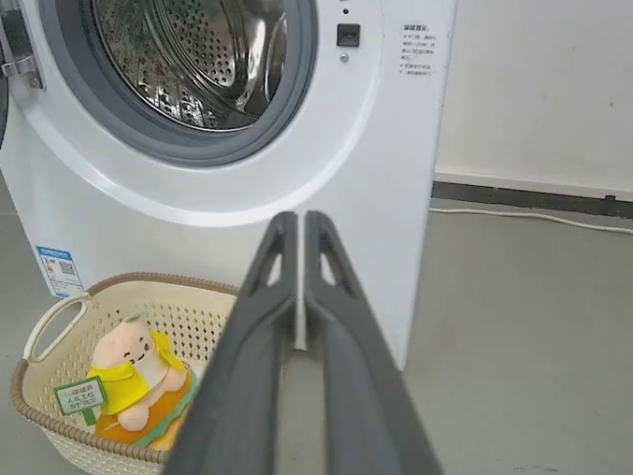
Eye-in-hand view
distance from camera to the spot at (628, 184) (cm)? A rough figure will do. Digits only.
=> 98
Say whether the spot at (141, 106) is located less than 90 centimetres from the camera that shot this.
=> yes
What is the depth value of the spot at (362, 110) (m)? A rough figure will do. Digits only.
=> 0.48
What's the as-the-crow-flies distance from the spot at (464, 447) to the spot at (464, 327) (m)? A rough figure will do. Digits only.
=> 0.21
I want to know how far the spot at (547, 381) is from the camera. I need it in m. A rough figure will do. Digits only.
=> 0.70
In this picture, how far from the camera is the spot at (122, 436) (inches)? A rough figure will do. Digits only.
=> 22
